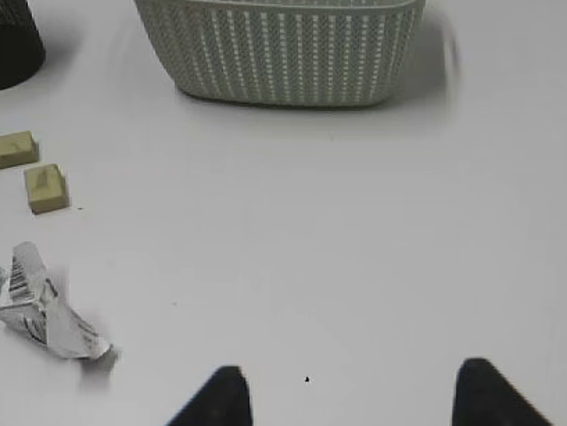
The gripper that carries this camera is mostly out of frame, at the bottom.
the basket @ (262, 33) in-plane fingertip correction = 2 inches to the left and 1 inch up
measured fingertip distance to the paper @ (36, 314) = 13 inches
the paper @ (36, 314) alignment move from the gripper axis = 7 inches to the left, 4 inches down
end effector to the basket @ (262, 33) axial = 15 inches
